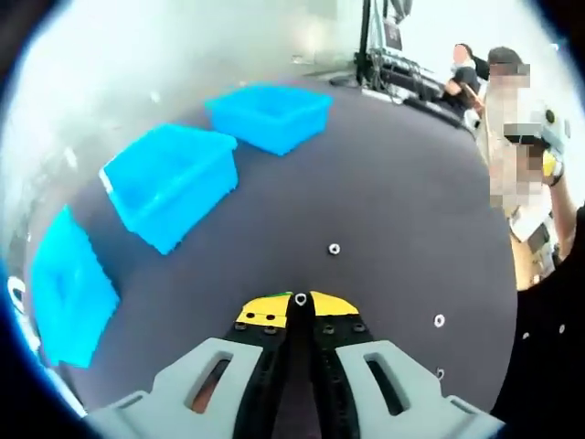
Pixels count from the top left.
The 3D distance between the small nut at (x=301, y=298) and the point at (x=370, y=191) comes to 13 centimeters.
The estimated depth of the small nut at (x=301, y=298) from the camera is 12 centimeters.
The estimated depth of the dark bench at (x=393, y=210) from the camera is 18 centimeters.
